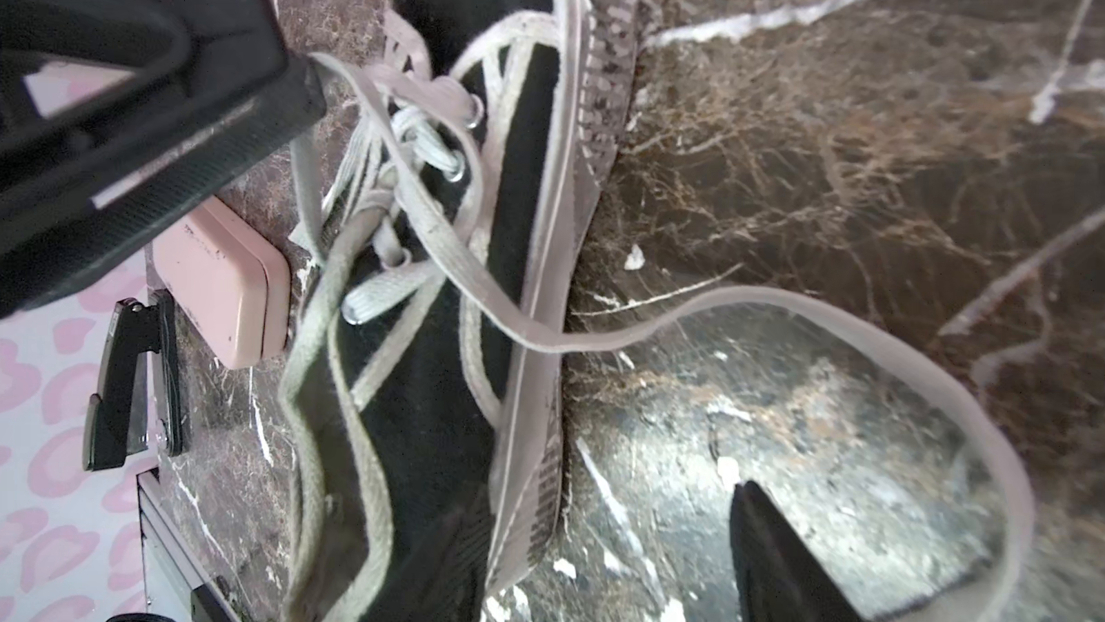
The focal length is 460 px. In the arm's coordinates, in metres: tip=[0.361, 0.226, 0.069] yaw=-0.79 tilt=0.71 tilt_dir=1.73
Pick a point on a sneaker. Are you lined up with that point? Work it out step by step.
Sneaker: pixel (442, 232)
Where the gripper would land if lowered straight down: (712, 407)
Offset right in the image ~ -0.050 m
Offset up in the image ~ 0.051 m
Image right, in the arm's axes = (cos(yaw), sin(yaw)) = (cos(-0.79), sin(-0.79)) = (0.704, -0.710)
Image up, in the arm's axes = (-sin(yaw), cos(yaw)) = (0.710, 0.704)
Move = offset right * image right + offset up * image up = -0.050 * (0.704, -0.710) + 0.051 * (0.710, 0.704) = (0.001, 0.071) m
Goal = tip + move = (0.361, 0.226) + (0.001, 0.071) = (0.362, 0.297) m
Length of the move = sqrt(0.001**2 + 0.071**2) = 0.071 m
Lined up (within 0.02 m)? 0.071 >= 0.02, so no
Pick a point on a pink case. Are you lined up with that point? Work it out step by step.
Pink case: pixel (221, 269)
Where the gripper would land if lowered straight down: (712, 407)
Offset right in the image ~ -0.303 m
Offset up in the image ~ 0.021 m
Image right, in the arm's axes = (cos(yaw), sin(yaw)) = (cos(-0.79), sin(-0.79)) = (0.704, -0.710)
Image up, in the arm's axes = (-sin(yaw), cos(yaw)) = (0.710, 0.704)
Move = offset right * image right + offset up * image up = -0.303 * (0.704, -0.710) + 0.021 * (0.710, 0.704) = (-0.198, 0.230) m
Goal = tip + move = (0.361, 0.226) + (-0.198, 0.230) = (0.163, 0.456) m
Length of the move = sqrt((-0.198)**2 + 0.230**2) = 0.303 m
Lined up (within 0.02 m)? 0.303 >= 0.02, so no
